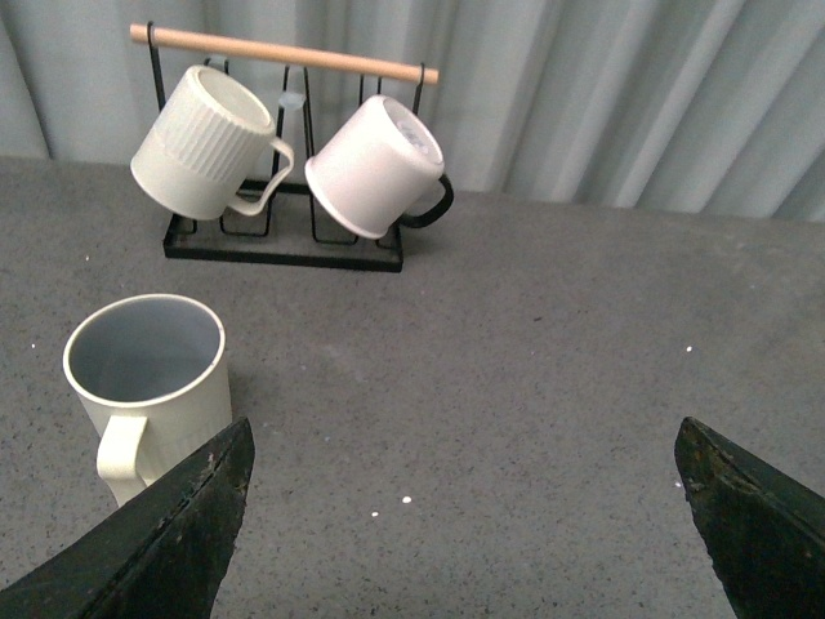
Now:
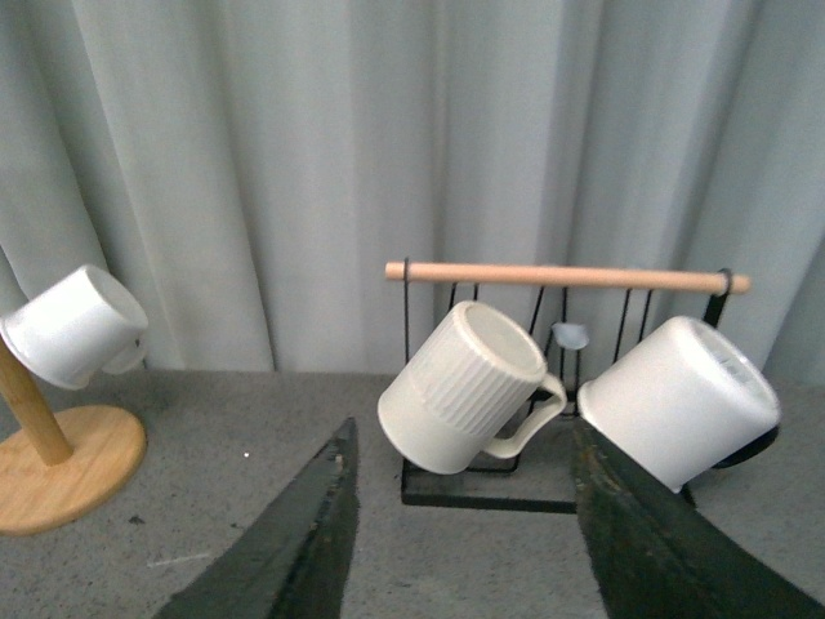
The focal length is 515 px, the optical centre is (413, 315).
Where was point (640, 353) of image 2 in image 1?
[349, 122]
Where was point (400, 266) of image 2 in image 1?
[143, 29]
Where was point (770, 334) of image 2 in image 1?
[495, 152]
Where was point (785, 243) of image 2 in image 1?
[503, 70]
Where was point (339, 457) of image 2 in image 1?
on the gripper
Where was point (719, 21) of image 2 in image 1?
out of view
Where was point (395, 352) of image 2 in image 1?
hidden
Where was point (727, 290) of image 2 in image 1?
[421, 80]
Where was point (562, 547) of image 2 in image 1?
[296, 286]
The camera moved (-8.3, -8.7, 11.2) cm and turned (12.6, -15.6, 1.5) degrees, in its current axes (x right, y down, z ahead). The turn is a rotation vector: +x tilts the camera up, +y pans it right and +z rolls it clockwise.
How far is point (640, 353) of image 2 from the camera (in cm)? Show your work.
In image 1: (349, 122)
Lens distortion: small
Without the rotation = (349, 122) rotated by (-12.6, 15.6, -1.5) degrees = (487, 243)
Shift in x = 487 − 640 = -153 px
Pixels from centre = 487 − 413 = 74 px
Depth = (focal length × move right − pixels from centre × move ahead) ÷ shift = (515 × (-8.3) − 74 × 11.2) ÷ (-153) = (-4274.5 − 828.8) ÷ (-153) = -5103.3 ÷ (-153) = 33.4 cm
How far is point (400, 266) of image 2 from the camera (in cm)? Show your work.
In image 1: (143, 29)
Lens distortion: small
Without the rotation = (143, 29) rotated by (-12.6, 15.6, -1.5) degrees = (313, 186)
Shift in x = 313 − 400 = -87 px
Pixels from centre = 313 − 413 = -100 px
Depth = (focal length × move right − pixels from centre × move ahead) ÷ shift = (515 × (-8.3) − (-100) × 11.2) ÷ (-87) = (-4274.5 − (-1120)) ÷ (-87) = -3154.5 ÷ (-87) = 36.3 cm
